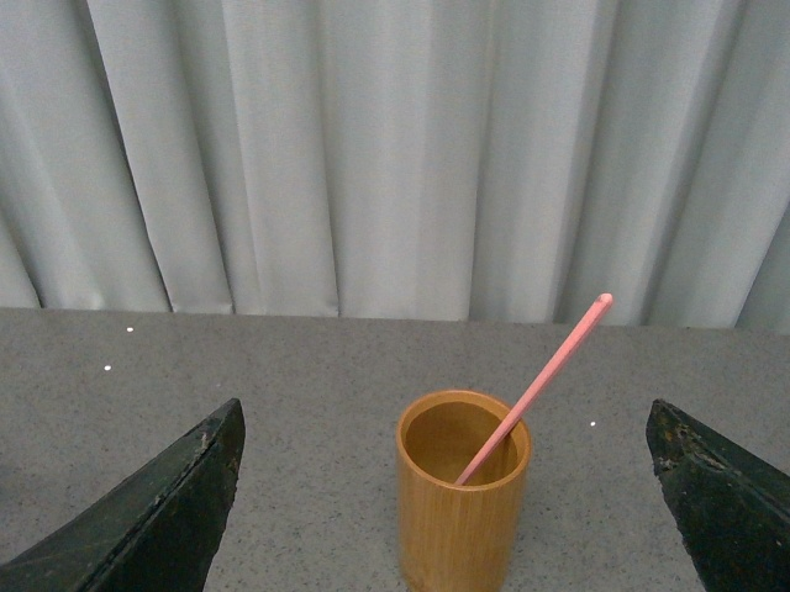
Is the cup leftward or rightward of the gripper?
Answer: right
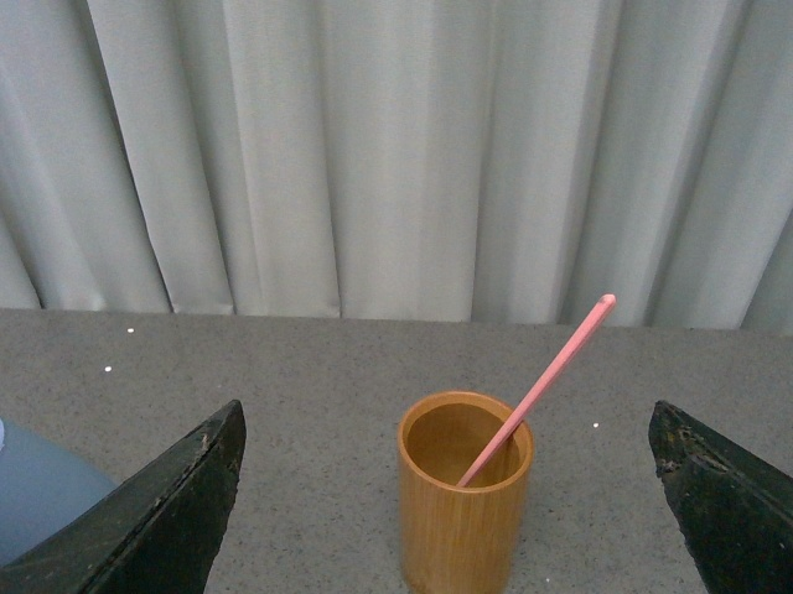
Is the cup leftward or rightward of the gripper?
Answer: right
